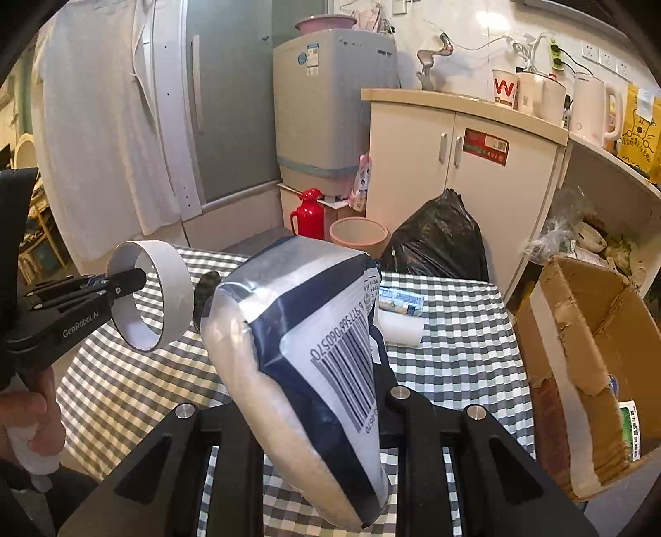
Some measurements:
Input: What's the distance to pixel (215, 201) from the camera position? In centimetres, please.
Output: 118.9 centimetres.
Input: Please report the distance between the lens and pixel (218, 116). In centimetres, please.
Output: It's roughly 95.9 centimetres from the lens.
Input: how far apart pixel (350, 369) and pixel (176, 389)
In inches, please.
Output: Best guess: 9.5 inches.
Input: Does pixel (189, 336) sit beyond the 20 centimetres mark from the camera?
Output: Yes
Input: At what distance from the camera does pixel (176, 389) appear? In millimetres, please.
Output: Its depth is about 216 millimetres.
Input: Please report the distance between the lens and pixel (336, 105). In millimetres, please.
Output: Its depth is about 826 millimetres.
